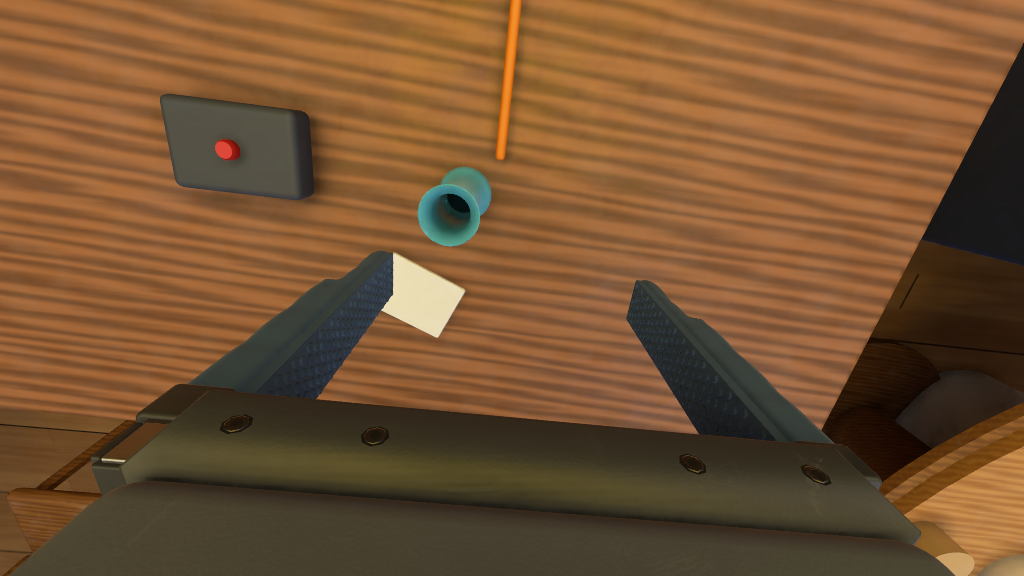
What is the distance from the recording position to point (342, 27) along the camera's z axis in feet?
1.258

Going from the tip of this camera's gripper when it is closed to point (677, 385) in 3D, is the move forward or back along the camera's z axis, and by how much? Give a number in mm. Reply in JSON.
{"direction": "back", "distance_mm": 58}

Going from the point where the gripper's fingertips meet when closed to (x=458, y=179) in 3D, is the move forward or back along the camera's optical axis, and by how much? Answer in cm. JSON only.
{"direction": "forward", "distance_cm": 19.6}

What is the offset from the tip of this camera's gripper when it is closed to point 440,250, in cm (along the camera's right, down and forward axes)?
(-8.8, -4.5, 26.1)

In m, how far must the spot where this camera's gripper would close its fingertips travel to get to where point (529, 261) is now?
0.270

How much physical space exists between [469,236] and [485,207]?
0.408 feet

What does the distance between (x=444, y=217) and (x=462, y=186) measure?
0.119 ft

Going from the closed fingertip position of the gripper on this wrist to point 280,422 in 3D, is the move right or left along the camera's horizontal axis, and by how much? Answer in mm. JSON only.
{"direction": "left", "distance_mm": 43}

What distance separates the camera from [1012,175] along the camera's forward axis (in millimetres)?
745

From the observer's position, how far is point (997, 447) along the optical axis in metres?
0.691

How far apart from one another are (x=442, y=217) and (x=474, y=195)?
3.7cm

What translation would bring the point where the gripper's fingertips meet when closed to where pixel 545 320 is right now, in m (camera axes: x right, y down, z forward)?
(0.043, 0.043, 0.297)

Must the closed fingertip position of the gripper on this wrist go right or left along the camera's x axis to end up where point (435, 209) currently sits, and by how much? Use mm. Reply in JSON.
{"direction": "left", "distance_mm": 71}

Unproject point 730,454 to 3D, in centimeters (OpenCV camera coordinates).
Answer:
(4.3, 3.3, 7.5)

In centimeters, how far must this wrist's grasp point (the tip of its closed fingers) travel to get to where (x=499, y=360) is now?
33.5

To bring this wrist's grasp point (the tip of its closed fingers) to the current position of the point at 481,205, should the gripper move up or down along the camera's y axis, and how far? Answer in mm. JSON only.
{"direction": "up", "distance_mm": 92}

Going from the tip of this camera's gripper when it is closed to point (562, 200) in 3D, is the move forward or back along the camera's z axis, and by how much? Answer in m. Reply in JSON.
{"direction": "forward", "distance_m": 0.240}

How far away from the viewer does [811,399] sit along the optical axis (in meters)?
0.556

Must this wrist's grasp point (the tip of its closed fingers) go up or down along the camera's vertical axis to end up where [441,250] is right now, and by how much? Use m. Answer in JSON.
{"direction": "up", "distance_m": 0.045}

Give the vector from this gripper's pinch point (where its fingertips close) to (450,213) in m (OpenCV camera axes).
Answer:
(-0.066, -0.078, 0.196)
